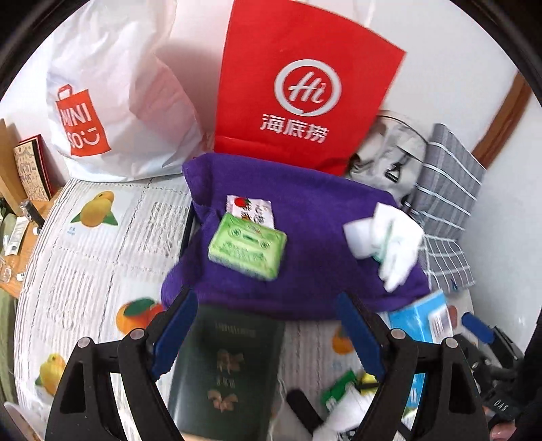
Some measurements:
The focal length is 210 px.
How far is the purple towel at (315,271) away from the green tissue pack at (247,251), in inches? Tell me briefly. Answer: Just about 4 in.
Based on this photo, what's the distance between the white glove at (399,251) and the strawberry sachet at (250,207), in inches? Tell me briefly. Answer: Close to 8 in.
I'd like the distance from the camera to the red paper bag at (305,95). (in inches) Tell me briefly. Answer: Close to 9 in.
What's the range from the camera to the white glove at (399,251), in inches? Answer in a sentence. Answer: The camera is 10 in from the white glove at (399,251).
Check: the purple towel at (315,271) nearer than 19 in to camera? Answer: Yes
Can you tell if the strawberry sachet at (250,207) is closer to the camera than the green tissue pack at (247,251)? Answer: No
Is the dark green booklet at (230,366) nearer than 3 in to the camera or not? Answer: No
